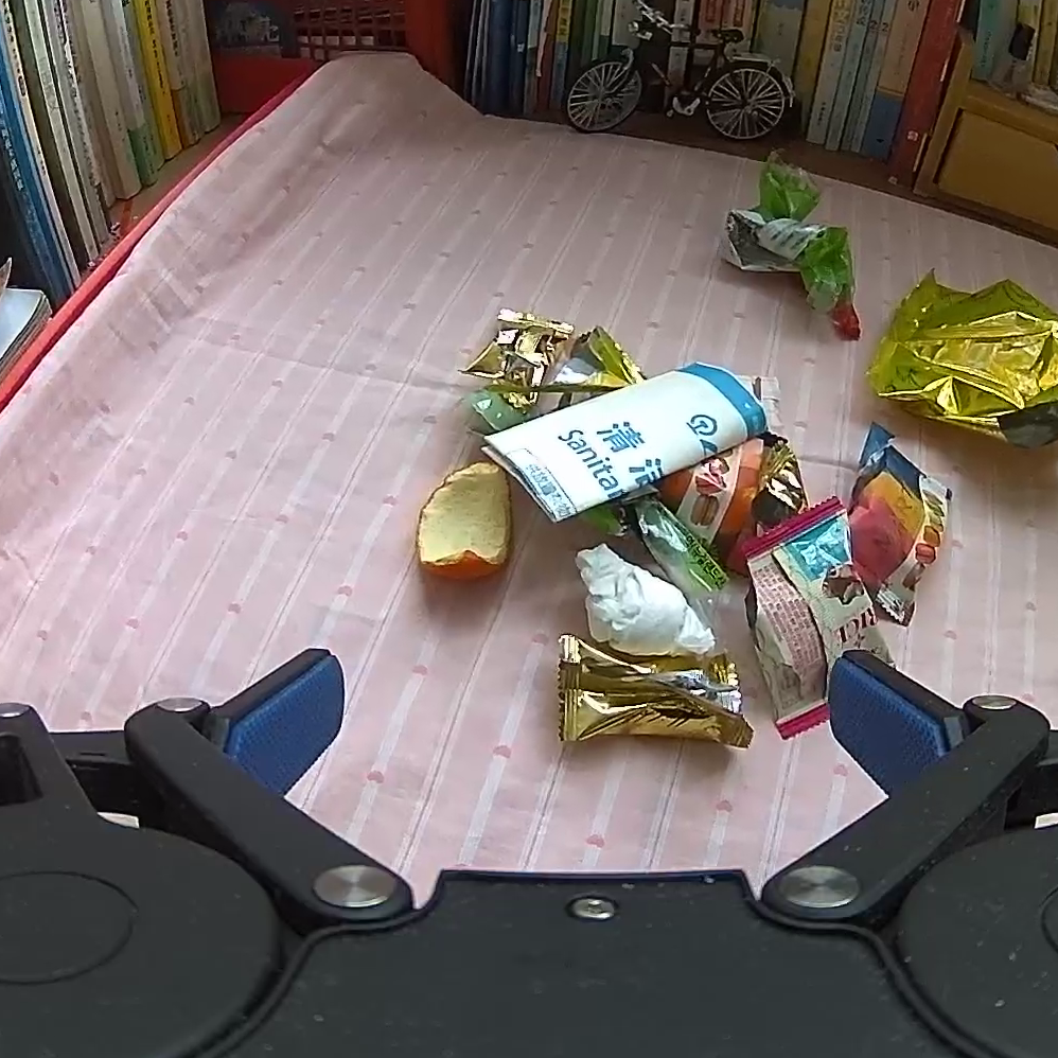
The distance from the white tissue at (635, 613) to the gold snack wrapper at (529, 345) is 145 mm.
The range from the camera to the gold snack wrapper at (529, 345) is 378 mm.
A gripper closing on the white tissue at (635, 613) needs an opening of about 33 mm.
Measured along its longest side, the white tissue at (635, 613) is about 57 mm.
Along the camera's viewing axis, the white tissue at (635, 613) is 304 mm out.
